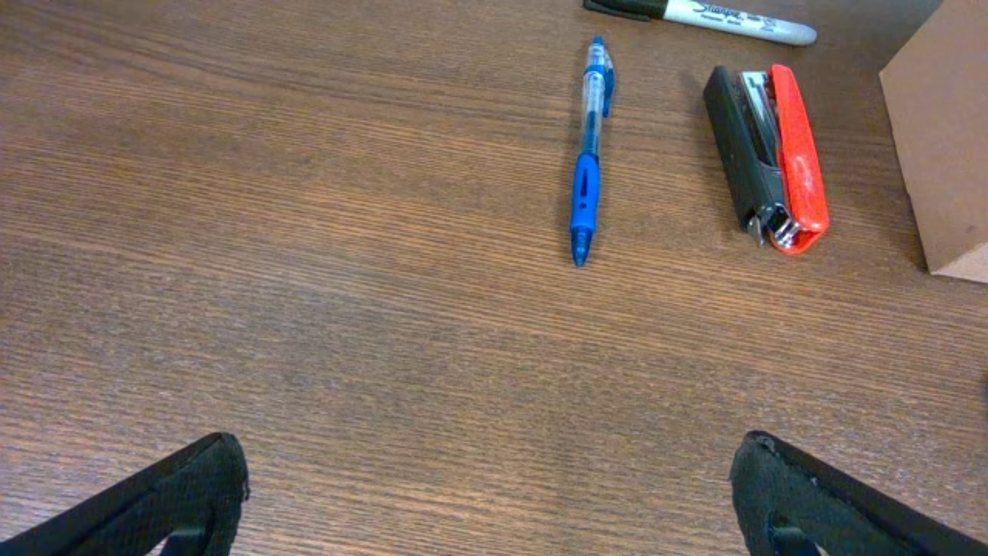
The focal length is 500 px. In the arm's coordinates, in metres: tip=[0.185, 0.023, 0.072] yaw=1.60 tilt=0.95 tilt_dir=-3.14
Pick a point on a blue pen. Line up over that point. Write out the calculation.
Blue pen: at (598, 76)
Spot straight below the gripper: (481, 496)
Error right in the picture ≈ 0.055 m
Error up in the picture ≈ 0.198 m
Picture right, in the arm's axes = (cos(yaw), sin(yaw)) = (cos(1.60), sin(1.60)) = (-0.029, 1.000)
Picture up, in the arm's axes = (-sin(yaw), cos(yaw)) = (-1.000, -0.029)
Move = error right · picture right + error up · picture up = 0.055 · (-0.029, 1.000) + 0.198 · (-1.000, -0.029) = (-0.200, 0.049) m
Goal = tip + move = (0.185, 0.023) + (-0.200, 0.049) = (-0.015, 0.072) m
Distance to move = √((-0.200)² + 0.049²) = 0.206 m
Lined up before the move (within 0.02 m)? 0.206 ≥ 0.02, so no
